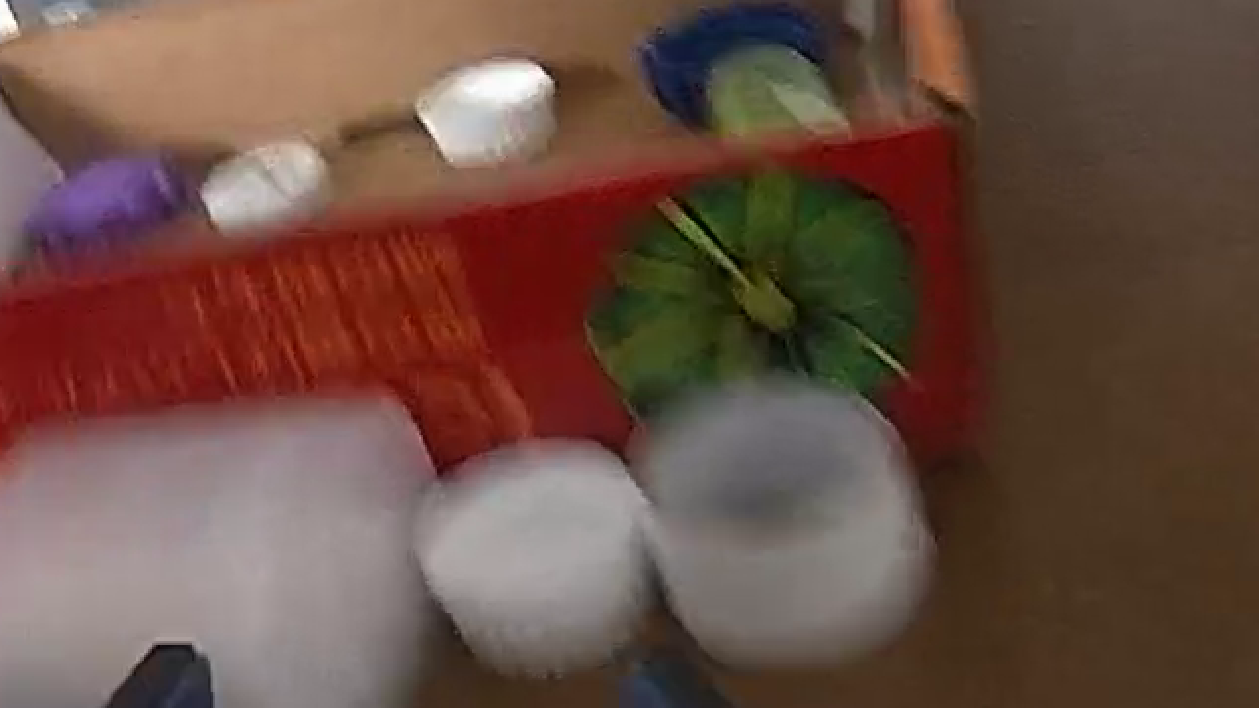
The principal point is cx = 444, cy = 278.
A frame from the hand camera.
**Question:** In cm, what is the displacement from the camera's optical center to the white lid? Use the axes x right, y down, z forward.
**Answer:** [1.9, 3.5, 24.1]

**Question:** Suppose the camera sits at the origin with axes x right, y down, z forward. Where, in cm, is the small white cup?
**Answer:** [5.5, 2.8, 21.5]

